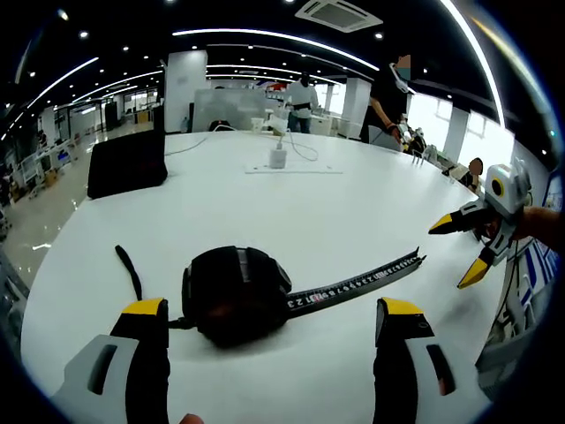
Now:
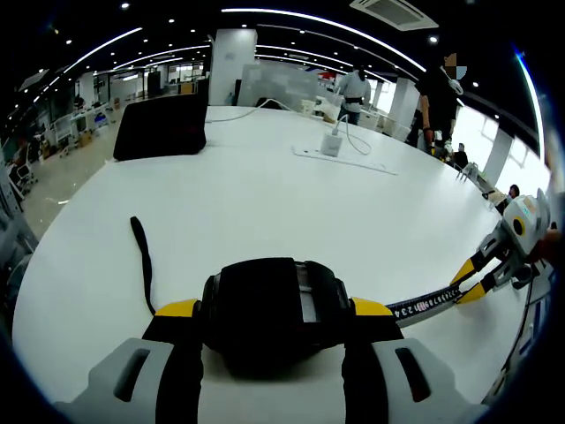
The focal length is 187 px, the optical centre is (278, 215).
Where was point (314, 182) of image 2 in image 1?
[264, 194]
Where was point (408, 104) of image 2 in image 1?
[360, 102]
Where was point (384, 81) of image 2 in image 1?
[334, 84]
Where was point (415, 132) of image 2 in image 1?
[366, 129]
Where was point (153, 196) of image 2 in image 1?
[130, 227]
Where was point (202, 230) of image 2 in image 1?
[175, 248]
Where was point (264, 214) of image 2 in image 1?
[223, 228]
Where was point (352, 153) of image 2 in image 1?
[300, 161]
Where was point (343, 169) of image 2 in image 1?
[293, 178]
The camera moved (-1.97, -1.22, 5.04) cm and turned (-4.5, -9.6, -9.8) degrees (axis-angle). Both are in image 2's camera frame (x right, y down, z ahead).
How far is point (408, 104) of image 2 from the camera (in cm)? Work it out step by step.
Same point in image 1: (360, 102)
Lens distortion: too large to triangulate
Depth by eye ≈ 403.1 cm
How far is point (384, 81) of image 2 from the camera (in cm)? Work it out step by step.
Same point in image 1: (334, 84)
Lens distortion: too large to triangulate
Depth by eye ≈ 447.6 cm
